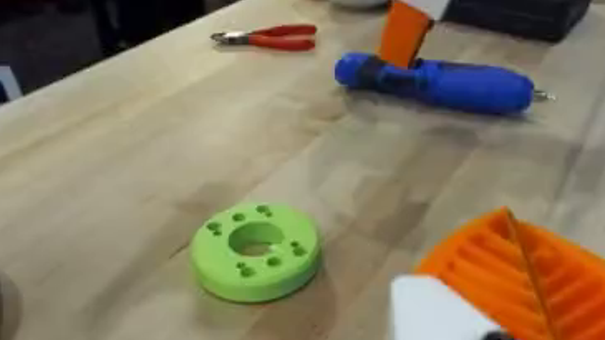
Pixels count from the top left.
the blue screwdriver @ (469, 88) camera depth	60 cm
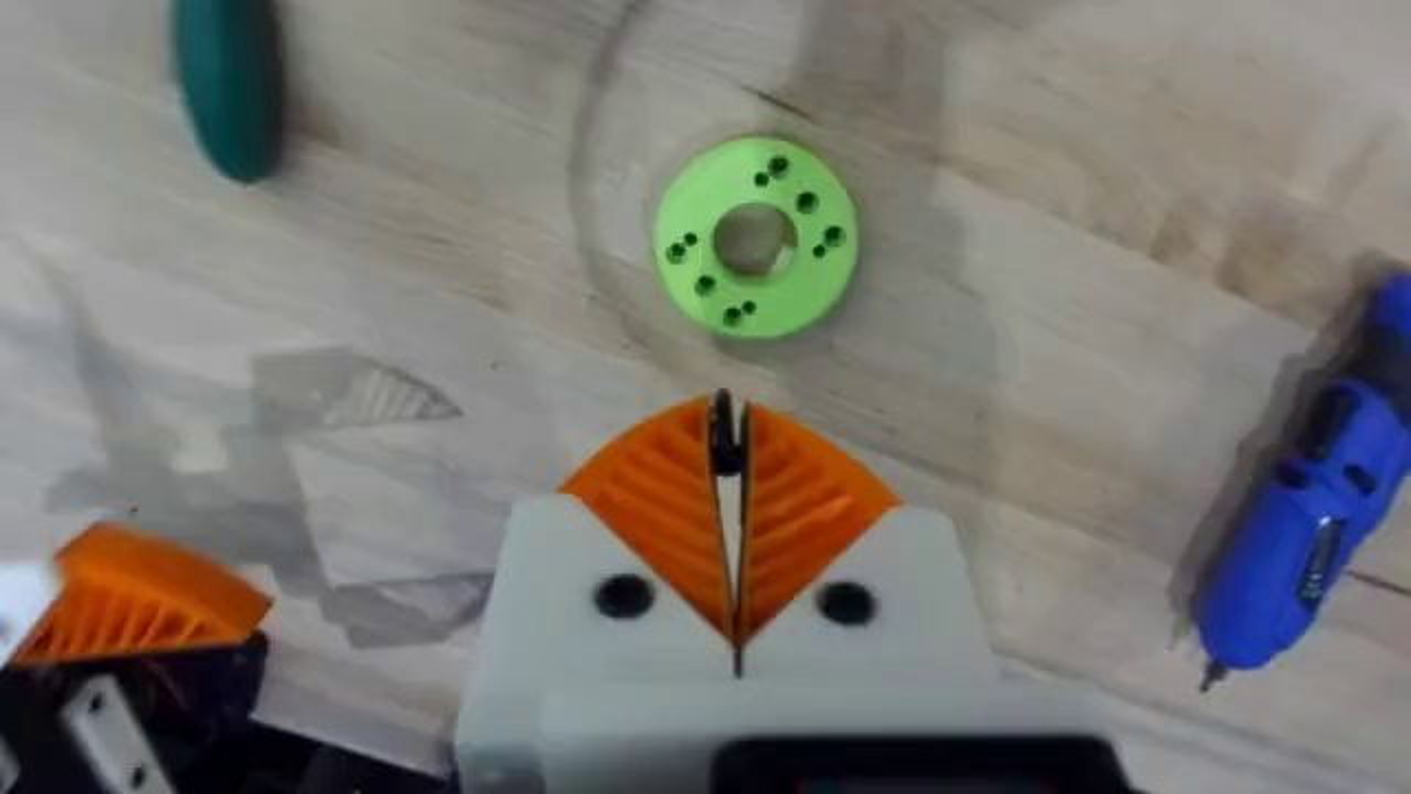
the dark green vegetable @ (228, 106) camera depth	33 cm
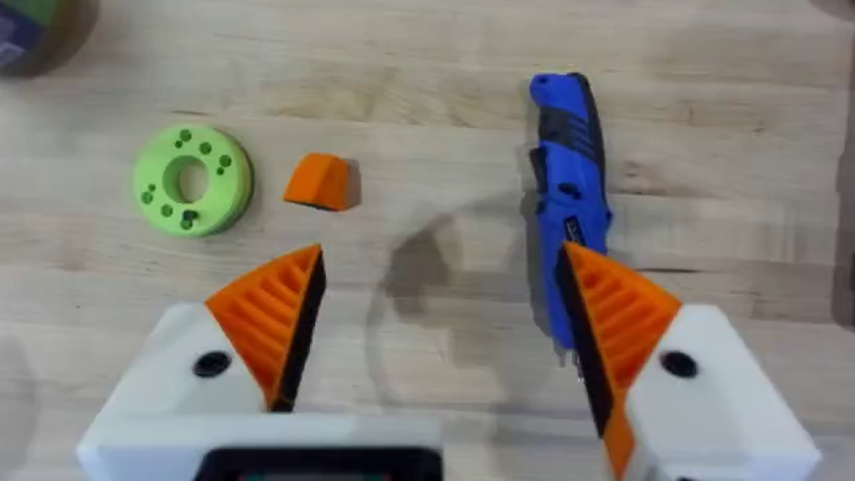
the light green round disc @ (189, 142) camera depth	38 cm
